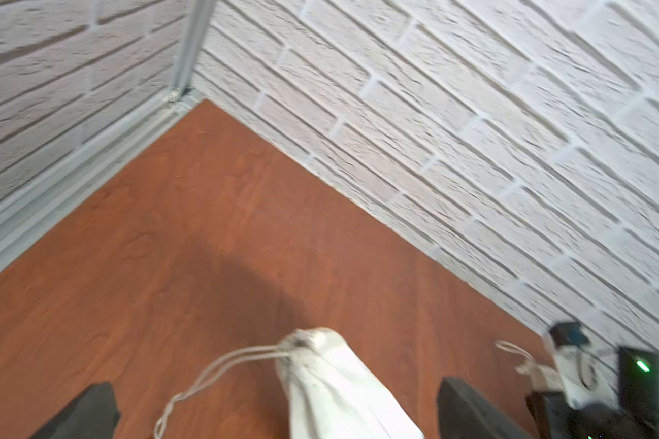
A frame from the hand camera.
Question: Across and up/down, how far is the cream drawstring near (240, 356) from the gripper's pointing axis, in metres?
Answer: It's 0.044 metres left and 0.241 metres down in the gripper's frame.

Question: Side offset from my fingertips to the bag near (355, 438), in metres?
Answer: Approximately 0.059 metres right.

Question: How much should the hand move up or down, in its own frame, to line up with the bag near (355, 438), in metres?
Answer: The up/down move of the end effector in its own frame that lines it up with the bag near (355, 438) is 0.188 metres down.

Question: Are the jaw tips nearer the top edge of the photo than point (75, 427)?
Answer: Yes.

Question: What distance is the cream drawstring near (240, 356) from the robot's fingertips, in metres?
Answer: My estimate: 0.324 metres.

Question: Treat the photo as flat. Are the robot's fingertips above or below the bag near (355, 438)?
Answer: In the photo, the robot's fingertips are above the bag near (355, 438).

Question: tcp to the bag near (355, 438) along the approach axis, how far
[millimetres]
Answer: I'd say 96 millimetres.

